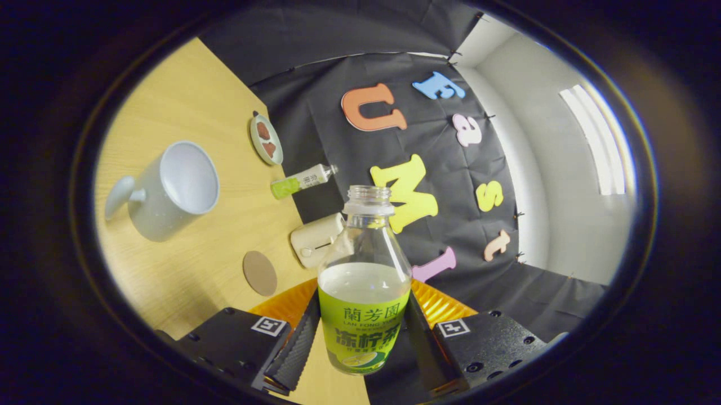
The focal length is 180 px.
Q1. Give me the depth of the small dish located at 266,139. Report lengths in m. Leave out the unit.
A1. 0.533

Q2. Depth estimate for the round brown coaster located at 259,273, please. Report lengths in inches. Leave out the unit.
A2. 11.8

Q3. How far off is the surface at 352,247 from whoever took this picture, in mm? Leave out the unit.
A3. 111

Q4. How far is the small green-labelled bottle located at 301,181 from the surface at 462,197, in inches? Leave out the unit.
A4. 32.7

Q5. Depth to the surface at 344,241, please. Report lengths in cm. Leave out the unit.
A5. 11.5

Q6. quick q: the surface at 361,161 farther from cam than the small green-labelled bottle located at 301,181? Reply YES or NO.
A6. YES

